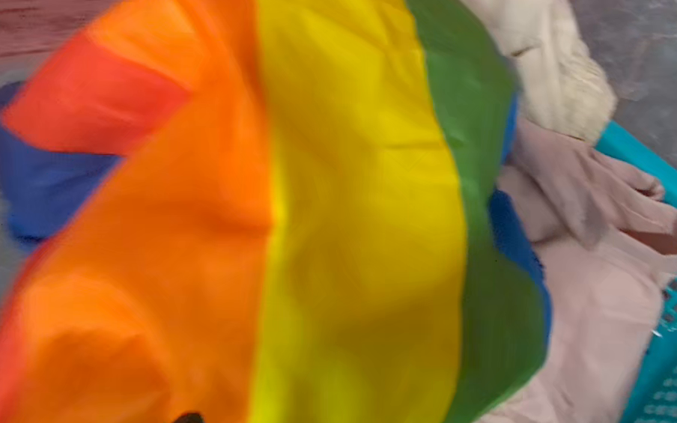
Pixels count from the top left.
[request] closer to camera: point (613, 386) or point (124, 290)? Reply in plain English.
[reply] Point (124, 290).
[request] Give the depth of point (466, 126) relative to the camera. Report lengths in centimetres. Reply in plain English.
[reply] Maybe 16.9 centimetres.
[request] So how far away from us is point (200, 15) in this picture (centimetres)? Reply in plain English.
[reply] Roughly 15.6 centimetres.
